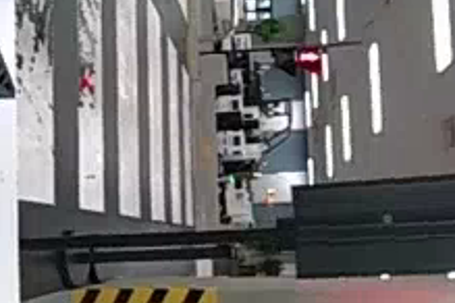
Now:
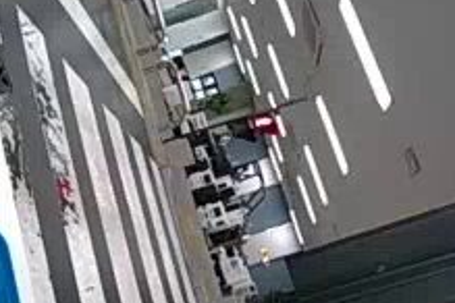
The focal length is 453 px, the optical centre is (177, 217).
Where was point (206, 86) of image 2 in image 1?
[260, 8]
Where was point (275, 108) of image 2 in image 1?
[324, 46]
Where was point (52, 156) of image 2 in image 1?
[81, 31]
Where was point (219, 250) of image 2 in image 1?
[228, 179]
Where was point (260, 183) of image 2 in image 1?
[287, 124]
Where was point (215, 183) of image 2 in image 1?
[241, 111]
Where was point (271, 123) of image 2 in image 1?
[316, 60]
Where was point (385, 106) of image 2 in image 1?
[441, 68]
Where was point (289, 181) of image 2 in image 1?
[317, 129]
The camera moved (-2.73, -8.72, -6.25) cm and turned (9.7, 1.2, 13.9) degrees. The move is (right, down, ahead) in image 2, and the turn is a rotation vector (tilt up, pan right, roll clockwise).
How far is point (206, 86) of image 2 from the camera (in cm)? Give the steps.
Same point in image 1: (260, 8)
Lens distortion: small
Without the rotation = (260, 8) rotated by (-9.7, -1.2, -13.9) degrees = (205, 83)
Shift in y = 83 - 86 = -3 px, too small to triangulate
Estimated depth ≈ 752.2 cm
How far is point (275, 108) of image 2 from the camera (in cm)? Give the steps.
Same point in image 1: (324, 46)
Lens distortion: small
Without the rotation = (324, 46) rotated by (-9.7, -1.2, -13.9) degrees = (273, 102)
Shift in y = 102 - 108 = -6 px, too small to triangulate
Estimated depth ≈ 718.5 cm
